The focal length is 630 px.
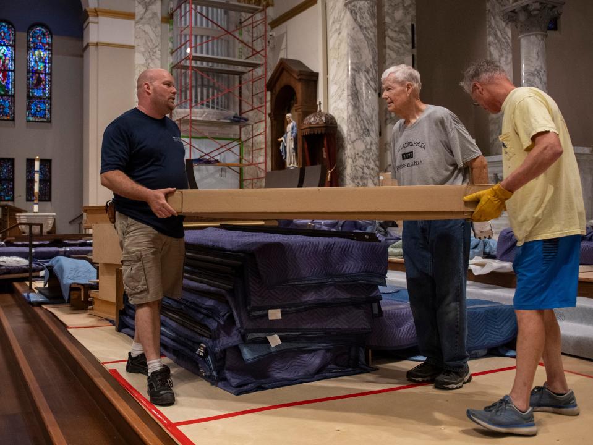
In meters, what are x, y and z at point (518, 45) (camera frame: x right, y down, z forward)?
(5.01, -4.00, 14.16)

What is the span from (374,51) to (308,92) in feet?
7.11

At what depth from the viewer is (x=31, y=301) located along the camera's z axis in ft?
18.4

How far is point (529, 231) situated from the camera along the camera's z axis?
220cm

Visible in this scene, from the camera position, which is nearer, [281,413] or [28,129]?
[281,413]

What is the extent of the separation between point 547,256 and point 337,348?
47.0 inches

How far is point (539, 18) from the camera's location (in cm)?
1051

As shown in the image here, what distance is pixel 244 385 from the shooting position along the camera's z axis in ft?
9.00

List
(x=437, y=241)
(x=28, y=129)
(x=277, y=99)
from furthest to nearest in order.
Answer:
(x=28, y=129)
(x=277, y=99)
(x=437, y=241)

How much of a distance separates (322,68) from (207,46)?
3483 millimetres

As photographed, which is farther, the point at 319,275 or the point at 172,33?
the point at 172,33

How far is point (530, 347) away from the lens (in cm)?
215

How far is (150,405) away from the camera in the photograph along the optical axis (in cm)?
250

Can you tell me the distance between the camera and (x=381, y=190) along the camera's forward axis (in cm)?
210

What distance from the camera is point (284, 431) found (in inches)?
86.9

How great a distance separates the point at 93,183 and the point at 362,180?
657cm

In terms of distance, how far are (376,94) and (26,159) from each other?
37.1 ft

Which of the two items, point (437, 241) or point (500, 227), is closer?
point (437, 241)

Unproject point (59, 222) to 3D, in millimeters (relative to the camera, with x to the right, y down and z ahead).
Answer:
(-6601, -9, 17438)

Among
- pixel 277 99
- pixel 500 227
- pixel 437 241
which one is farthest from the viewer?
pixel 277 99

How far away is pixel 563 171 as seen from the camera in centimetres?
220

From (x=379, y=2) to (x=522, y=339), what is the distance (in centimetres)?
1058

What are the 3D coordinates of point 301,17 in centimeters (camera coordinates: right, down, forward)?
(10, -413, 1263)
